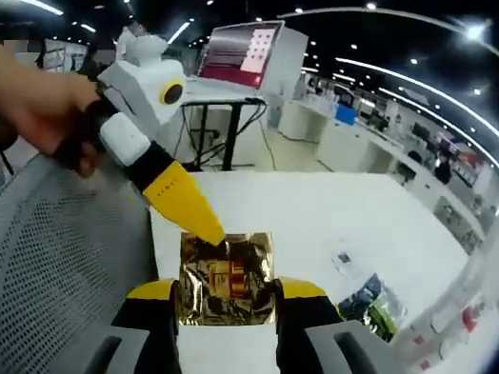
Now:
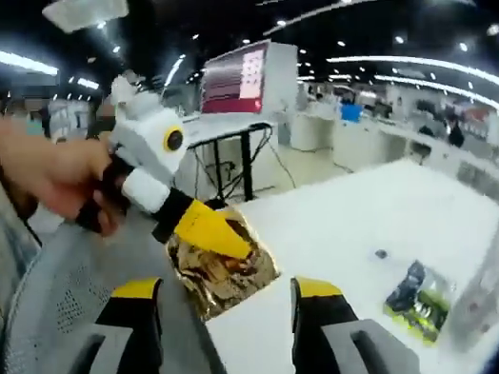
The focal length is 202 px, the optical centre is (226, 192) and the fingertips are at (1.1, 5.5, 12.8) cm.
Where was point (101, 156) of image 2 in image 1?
[87, 91]
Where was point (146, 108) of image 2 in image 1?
[151, 54]
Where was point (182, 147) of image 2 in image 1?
[177, 103]
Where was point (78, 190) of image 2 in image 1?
[58, 124]
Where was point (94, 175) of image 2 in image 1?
[77, 109]
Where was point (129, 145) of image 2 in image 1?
[123, 89]
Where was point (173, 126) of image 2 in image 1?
[176, 79]
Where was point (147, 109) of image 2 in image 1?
[152, 56]
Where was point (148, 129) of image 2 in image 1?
[148, 78]
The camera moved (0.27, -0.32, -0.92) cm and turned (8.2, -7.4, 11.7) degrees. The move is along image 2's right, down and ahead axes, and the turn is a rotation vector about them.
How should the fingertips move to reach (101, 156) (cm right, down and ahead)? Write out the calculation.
In image 1: (87, 91)
Lens distortion: too large to triangulate
Depth ≈ 15.7 cm
Right of the camera ≈ -11.5 cm
Down from the camera ≈ -3.3 cm
From the fingertips = (right, down, depth) - fingertips = (-11.5, -3.3, 15.7) - (1.1, 5.5, 12.8) = (-12.6, -8.8, 2.9) cm
Between the fingers? no
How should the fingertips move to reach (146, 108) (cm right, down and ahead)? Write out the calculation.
In image 1: (151, 54)
Lens distortion: too large to triangulate
Depth ≈ 17.8 cm
Right of the camera ≈ -8.1 cm
Down from the camera ≈ -8.4 cm
From the fingertips = (right, down, depth) - fingertips = (-8.1, -8.4, 17.8) - (1.1, 5.5, 12.8) = (-9.2, -13.9, 5.0) cm
Between the fingers? no
